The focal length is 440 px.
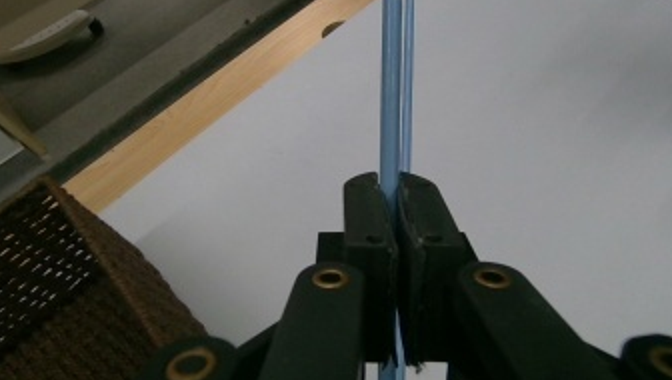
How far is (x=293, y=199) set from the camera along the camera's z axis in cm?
42.5

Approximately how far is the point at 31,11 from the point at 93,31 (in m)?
0.531

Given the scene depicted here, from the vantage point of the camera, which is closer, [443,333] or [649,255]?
[443,333]

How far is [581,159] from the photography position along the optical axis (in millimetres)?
394

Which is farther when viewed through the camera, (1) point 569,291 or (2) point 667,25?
(2) point 667,25

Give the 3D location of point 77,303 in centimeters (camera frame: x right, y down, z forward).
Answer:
(-23.6, 10.3, 39.8)

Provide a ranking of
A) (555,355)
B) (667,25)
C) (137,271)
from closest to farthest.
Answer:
1. (555,355)
2. (137,271)
3. (667,25)

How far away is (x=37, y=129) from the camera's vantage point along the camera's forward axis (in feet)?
4.782

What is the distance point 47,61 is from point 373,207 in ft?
6.496

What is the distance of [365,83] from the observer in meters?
0.493

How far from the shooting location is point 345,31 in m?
0.548

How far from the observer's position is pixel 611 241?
1.149 ft

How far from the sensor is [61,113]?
148.2 centimetres

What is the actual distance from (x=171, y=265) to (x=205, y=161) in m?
0.120

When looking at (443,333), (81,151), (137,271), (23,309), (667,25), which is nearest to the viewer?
(443,333)

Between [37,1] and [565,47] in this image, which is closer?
[565,47]

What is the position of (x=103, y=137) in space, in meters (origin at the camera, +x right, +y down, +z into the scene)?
(-0.751, -0.171, 1.404)

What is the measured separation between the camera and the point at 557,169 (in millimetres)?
394

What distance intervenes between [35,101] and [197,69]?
592mm

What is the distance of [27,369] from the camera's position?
369 millimetres

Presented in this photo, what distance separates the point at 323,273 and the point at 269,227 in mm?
344

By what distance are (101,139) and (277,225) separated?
1233 millimetres

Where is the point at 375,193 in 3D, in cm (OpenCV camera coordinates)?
(0.9, 0.1, 10.2)
